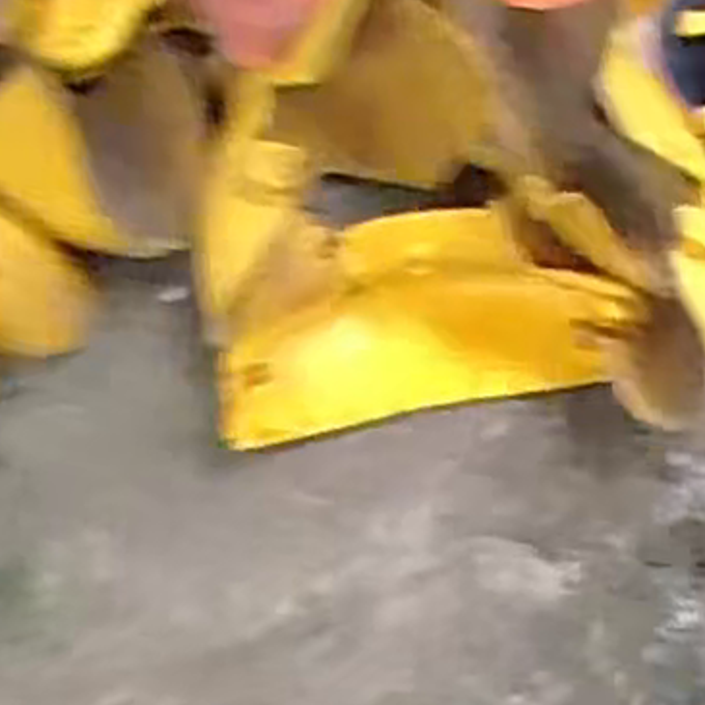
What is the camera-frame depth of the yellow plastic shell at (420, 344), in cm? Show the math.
Opposite edges: (217, 366), (626, 289)
Physical span across the view ≈ 31.3 cm
Span in the image = √((626 - 217)² + (366 - 289)²) = 416 px
Focal length ≈ 1520 px
Depth = focal length · physical span / span in the image = 1520 · 31.3 / 416 = 114.4 cm
